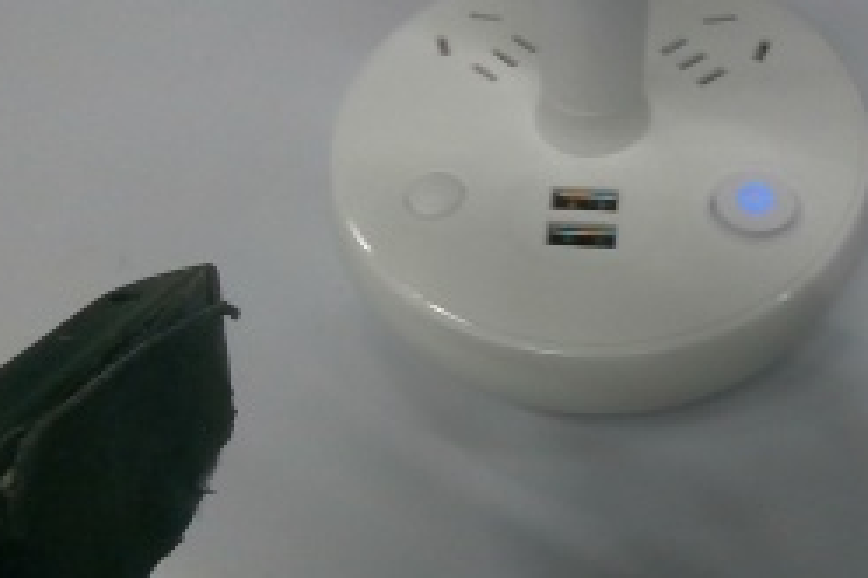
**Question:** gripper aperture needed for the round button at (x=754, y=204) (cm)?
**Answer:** 1.5 centimeters

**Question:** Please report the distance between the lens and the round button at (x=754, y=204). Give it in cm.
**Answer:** 14.6 centimeters

